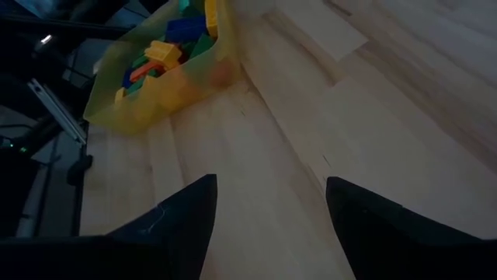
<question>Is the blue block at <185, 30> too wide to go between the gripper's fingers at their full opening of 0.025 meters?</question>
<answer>yes</answer>
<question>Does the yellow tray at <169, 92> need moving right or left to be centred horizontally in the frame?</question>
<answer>right</answer>
